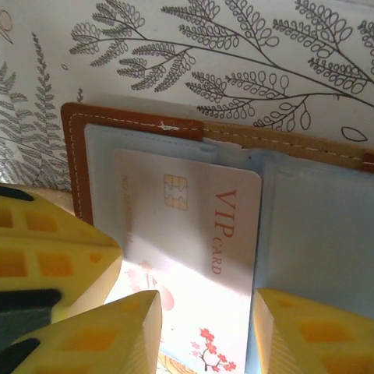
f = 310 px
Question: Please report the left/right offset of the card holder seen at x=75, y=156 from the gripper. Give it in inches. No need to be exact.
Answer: 2 in left or so.

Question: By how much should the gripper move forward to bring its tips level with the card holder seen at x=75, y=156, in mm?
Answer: About 41 mm.

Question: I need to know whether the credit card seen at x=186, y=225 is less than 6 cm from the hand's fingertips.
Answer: yes

